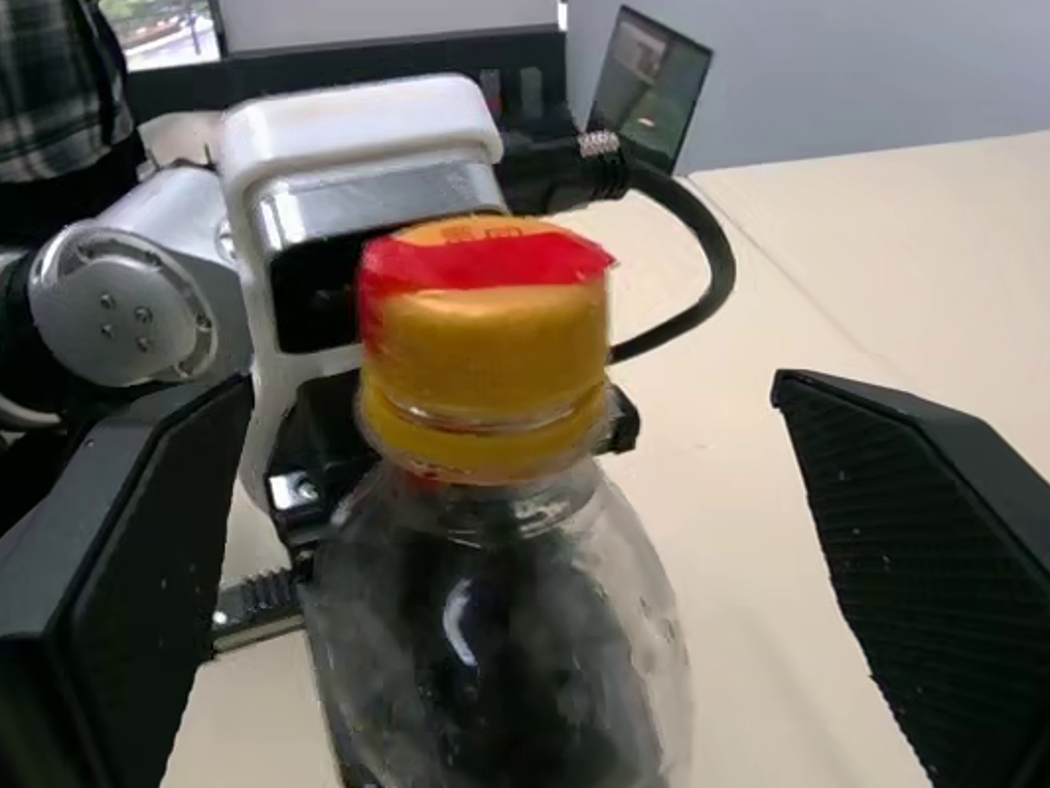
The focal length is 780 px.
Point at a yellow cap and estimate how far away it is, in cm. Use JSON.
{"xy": [486, 332], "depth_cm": 7.1}
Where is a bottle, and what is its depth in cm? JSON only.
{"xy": [496, 640], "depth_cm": 9.1}
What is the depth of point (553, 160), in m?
0.137
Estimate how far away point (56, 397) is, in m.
0.256
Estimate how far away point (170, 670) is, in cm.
7.2
